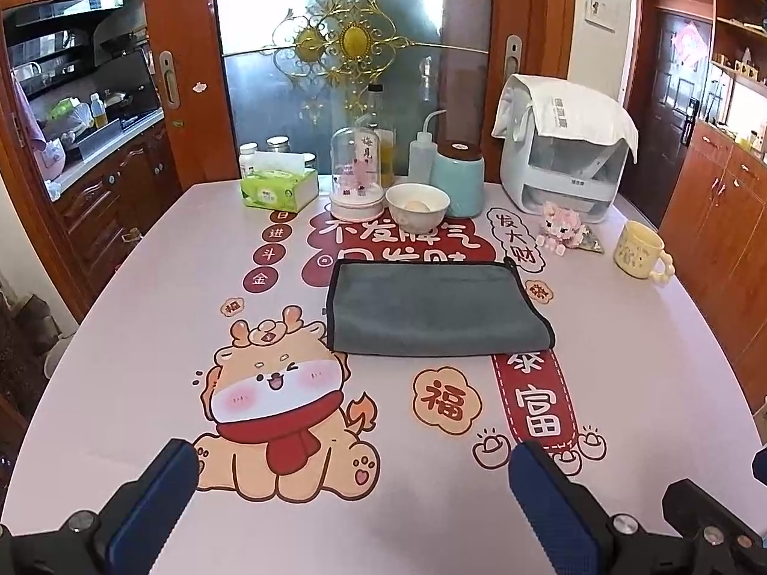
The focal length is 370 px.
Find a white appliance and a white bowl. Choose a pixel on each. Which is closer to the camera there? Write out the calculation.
White appliance: at (570, 138), depth ≈ 52.4 cm
White bowl: at (417, 206), depth ≈ 63.0 cm
Compare the depths: 52.4 < 63.0
Closer to the camera: white appliance
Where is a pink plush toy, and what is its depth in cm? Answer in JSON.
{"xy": [563, 233], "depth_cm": 57.6}
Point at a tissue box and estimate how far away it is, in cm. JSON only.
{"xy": [273, 190], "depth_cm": 67.1}
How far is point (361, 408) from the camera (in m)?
0.41
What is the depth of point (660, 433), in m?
0.35
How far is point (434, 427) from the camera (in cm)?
38.6
